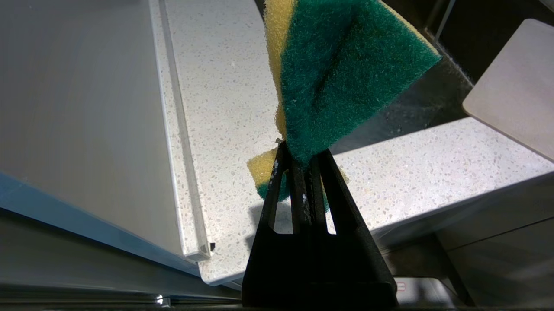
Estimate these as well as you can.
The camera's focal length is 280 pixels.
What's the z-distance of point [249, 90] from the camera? 41.6 centimetres
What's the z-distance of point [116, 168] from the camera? 17.4 centimetres
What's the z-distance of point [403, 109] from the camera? 65.3 centimetres
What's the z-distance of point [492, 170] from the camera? 35.1 centimetres
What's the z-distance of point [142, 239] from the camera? 18.3 centimetres
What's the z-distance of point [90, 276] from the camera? 18.3 centimetres
